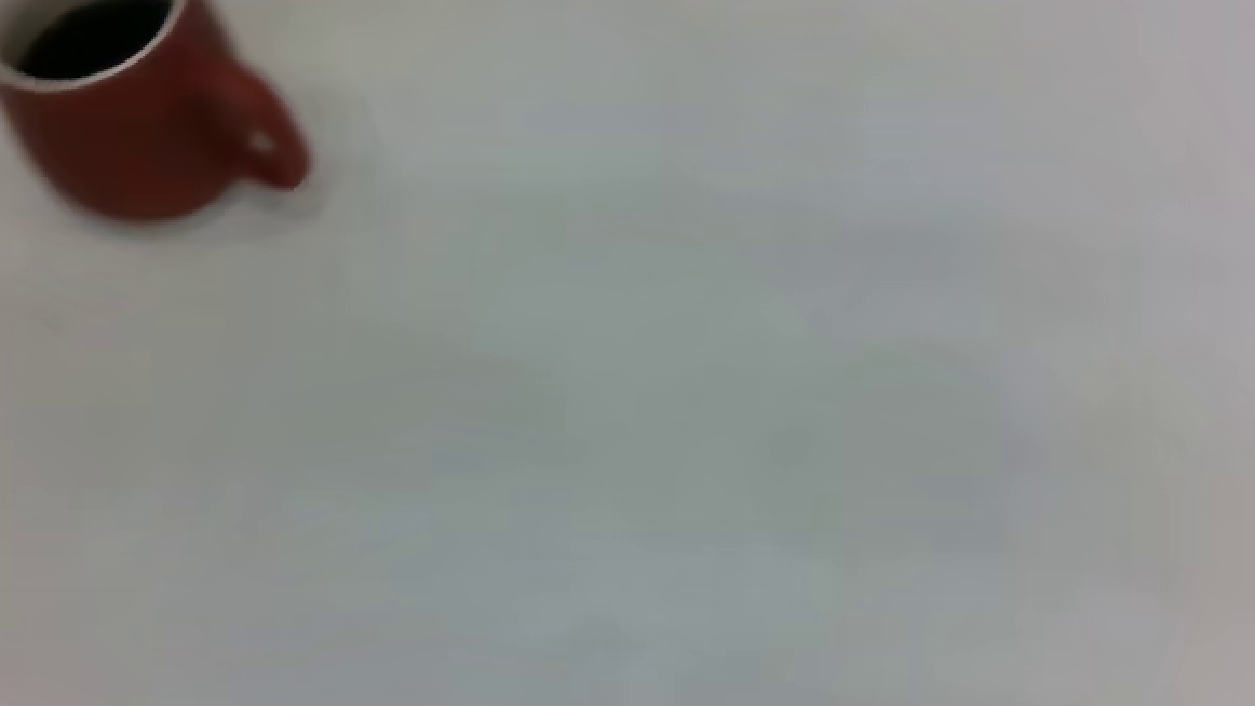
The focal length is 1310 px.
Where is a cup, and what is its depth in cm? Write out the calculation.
Pixel: (124, 104)
Edges: (33, 158), (221, 24)
Span in the image = √((221 − 33)² + (158 − 24)²) = 231 px
Actual span ≈ 9.3 cm
Distance from the camera = focal length × actual span ÷ span in the image = 1310 × 9.3 ÷ 231 = 52.7 cm
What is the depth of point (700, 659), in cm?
48.5
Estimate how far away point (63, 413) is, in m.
0.531
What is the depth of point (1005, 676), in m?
0.481
